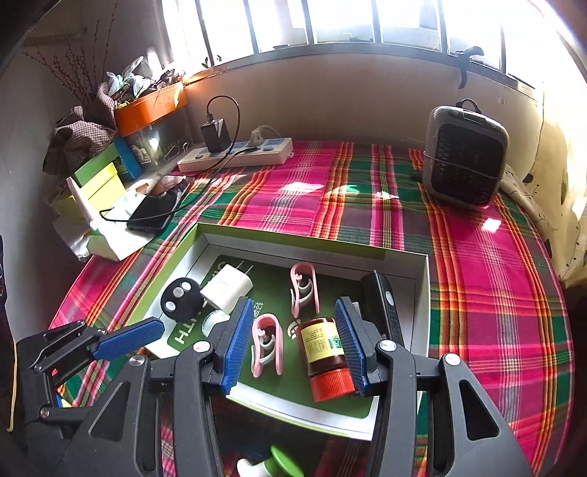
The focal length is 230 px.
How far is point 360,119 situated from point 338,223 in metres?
0.298

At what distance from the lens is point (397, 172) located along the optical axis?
32.6 cm

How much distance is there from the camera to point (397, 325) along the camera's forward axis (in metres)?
0.146

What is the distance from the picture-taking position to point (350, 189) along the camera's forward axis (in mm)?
298

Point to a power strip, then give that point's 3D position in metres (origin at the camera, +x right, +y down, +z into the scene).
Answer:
[239, 156], at (-0.100, -0.169, 0.396)

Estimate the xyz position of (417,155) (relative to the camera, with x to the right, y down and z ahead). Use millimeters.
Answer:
(243, -176, 363)

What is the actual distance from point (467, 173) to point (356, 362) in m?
0.275

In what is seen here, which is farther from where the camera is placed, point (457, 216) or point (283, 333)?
point (457, 216)

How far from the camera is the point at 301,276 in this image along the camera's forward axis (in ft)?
0.645

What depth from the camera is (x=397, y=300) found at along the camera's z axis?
17.9 centimetres

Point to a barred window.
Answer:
(330,22)

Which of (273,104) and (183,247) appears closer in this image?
(183,247)

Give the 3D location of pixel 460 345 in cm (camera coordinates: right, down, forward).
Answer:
(14.3, 8.5, 13.8)

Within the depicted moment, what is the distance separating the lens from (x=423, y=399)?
118 millimetres

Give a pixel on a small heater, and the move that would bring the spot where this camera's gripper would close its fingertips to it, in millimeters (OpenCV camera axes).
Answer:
[466, 154], offset (212, -148, 68)

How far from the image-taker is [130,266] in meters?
0.266

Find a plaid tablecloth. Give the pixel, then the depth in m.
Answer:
(477, 293), 0.165 m

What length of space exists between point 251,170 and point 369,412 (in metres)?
0.397

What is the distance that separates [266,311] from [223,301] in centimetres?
3.9

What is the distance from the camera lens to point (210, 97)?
1.603ft

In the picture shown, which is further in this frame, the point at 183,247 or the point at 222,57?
the point at 222,57
